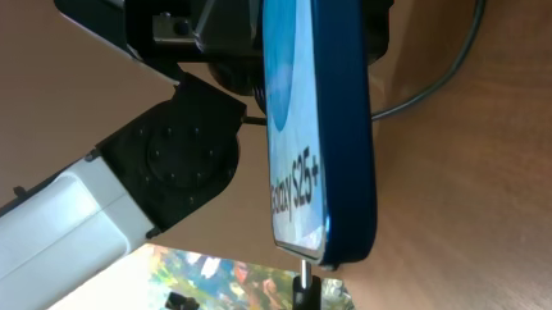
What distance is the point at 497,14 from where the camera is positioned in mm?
470

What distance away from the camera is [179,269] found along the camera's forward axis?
2.536 m

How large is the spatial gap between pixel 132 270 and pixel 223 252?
1909 millimetres

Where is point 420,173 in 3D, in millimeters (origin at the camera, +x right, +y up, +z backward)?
(206, -26, -574)

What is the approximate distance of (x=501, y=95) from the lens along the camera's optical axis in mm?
421

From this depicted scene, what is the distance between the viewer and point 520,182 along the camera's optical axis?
1.175 ft

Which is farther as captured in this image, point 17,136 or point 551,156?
point 17,136

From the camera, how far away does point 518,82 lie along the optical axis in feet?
1.301

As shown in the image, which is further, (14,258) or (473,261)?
(473,261)

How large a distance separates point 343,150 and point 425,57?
655mm

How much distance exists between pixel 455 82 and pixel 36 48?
702 mm

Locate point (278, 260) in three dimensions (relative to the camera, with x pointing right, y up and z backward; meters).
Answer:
(0.006, -0.212, -0.828)

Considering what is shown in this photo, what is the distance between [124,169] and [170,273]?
2.470 m

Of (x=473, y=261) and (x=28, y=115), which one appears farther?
(x=28, y=115)

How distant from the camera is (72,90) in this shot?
0.786 meters

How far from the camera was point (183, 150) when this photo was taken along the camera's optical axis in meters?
0.228

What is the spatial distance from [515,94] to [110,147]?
0.370 metres

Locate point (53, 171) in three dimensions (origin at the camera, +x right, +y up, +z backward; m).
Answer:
(-0.406, -0.031, -0.805)

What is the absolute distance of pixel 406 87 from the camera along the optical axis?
2.330 ft

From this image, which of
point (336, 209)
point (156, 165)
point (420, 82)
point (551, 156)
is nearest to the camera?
point (336, 209)

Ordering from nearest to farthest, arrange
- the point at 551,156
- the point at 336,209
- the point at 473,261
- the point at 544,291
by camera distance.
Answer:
the point at 336,209, the point at 544,291, the point at 551,156, the point at 473,261

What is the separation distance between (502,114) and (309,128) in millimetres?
410

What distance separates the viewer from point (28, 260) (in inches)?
9.49
